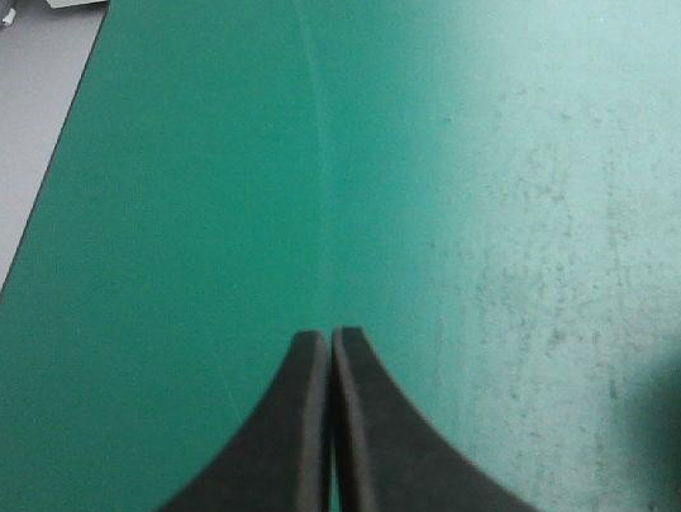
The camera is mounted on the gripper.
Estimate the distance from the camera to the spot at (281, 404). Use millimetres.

Estimated at 90 mm.

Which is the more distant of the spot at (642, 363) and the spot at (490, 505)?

The spot at (642, 363) lies farther out.

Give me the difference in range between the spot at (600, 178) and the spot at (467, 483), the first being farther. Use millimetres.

By about 276 mm.

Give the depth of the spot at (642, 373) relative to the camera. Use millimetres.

Somewhere near 307 mm.

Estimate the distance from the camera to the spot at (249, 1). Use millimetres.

Maybe 444 mm.

